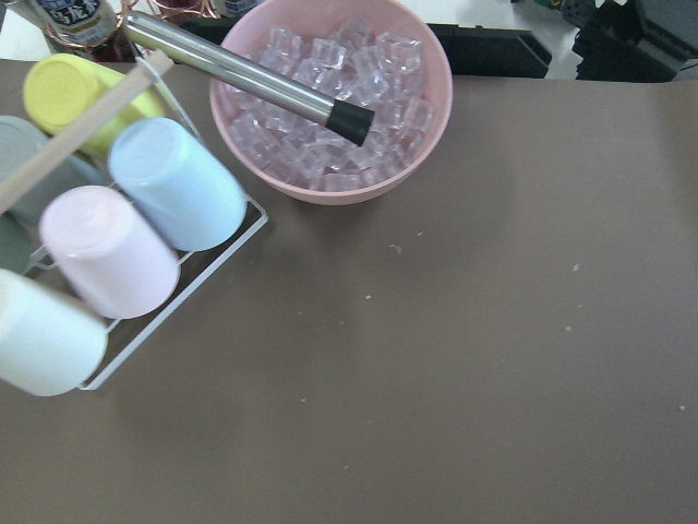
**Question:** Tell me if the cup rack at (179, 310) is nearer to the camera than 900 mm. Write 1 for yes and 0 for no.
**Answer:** 1

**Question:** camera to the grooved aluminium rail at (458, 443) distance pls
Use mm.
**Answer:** No grooved aluminium rail visible

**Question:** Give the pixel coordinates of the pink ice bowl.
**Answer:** (358, 79)

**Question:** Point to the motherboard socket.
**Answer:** Not visible

